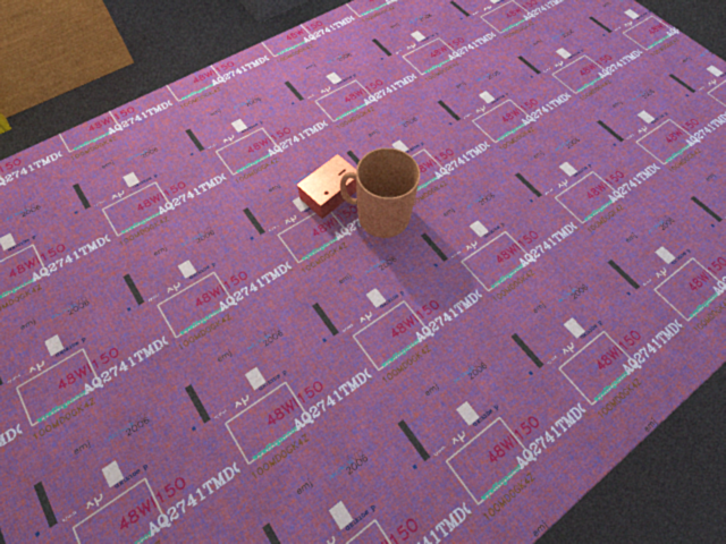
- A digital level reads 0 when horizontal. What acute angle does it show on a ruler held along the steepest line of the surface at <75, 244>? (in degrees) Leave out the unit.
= 0
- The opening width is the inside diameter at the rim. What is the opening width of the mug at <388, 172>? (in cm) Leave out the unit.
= 9
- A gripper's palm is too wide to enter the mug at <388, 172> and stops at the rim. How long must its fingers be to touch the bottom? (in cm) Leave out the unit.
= 12
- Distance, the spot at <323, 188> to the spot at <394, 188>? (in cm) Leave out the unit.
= 12
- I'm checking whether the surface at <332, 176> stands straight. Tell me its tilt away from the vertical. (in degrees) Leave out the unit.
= 89
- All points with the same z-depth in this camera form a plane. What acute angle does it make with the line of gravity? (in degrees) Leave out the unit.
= 64
